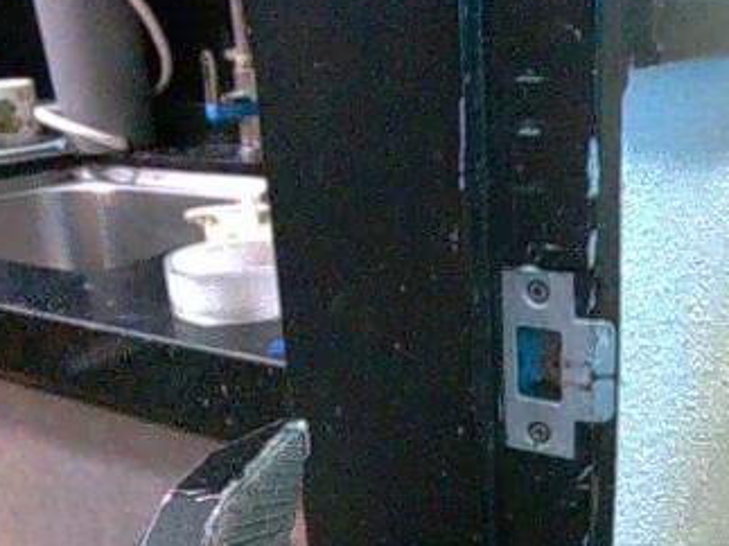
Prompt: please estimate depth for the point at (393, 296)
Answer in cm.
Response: Approx. 33.2cm.

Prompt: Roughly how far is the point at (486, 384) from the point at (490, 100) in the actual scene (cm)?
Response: Approx. 9.7cm.

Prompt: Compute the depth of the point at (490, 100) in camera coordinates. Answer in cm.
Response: Approx. 29.1cm.

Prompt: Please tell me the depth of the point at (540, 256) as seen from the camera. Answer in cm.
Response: Approx. 29.9cm.

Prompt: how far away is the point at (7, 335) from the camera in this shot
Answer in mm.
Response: Approx. 551mm.

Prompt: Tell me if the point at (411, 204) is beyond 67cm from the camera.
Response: No.

